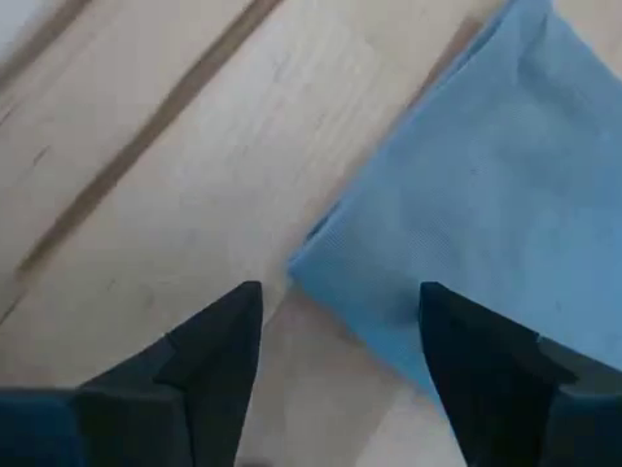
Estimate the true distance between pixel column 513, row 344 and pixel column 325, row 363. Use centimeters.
5 cm

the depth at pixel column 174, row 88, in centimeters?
10 cm

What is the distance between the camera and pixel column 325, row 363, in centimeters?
11 cm

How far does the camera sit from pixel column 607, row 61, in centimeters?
13 cm

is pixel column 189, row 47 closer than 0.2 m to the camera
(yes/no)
yes

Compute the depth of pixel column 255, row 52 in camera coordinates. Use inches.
4 in

